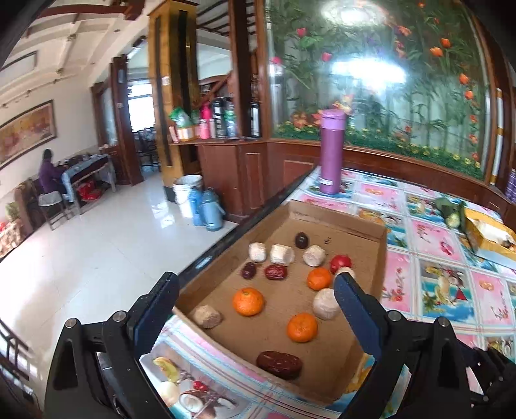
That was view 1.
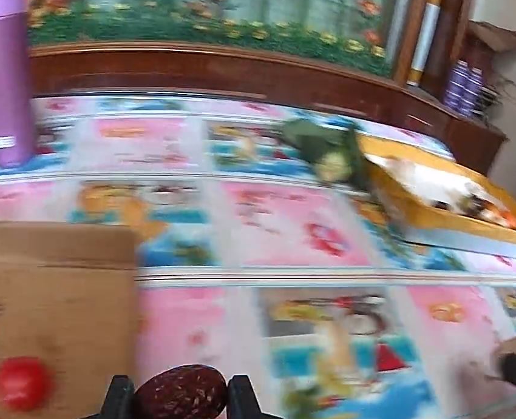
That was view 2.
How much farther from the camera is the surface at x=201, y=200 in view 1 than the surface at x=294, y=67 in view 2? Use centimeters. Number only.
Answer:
37.0
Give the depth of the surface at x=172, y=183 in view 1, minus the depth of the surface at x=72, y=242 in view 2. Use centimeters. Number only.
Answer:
192.6
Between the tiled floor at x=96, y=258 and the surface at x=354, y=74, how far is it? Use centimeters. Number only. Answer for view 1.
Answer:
260.7
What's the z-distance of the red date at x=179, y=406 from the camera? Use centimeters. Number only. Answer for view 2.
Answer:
9.6
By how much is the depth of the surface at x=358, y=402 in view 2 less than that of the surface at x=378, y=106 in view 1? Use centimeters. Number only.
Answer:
77.8
